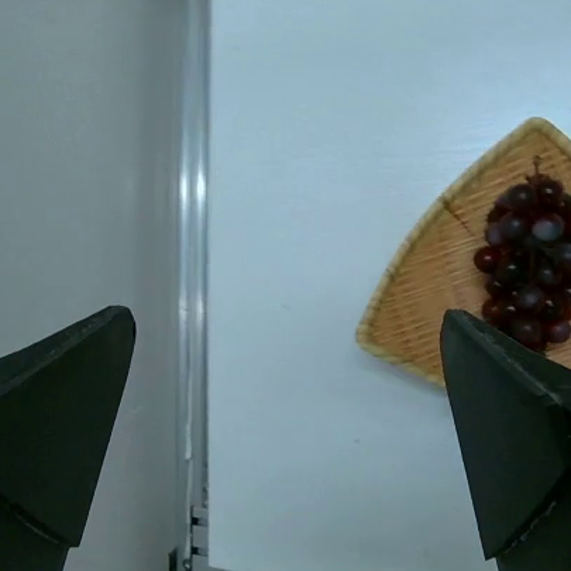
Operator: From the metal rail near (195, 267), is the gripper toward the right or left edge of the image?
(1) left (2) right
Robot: 2
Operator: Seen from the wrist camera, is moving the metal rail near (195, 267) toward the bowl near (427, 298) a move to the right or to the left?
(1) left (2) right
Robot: 2
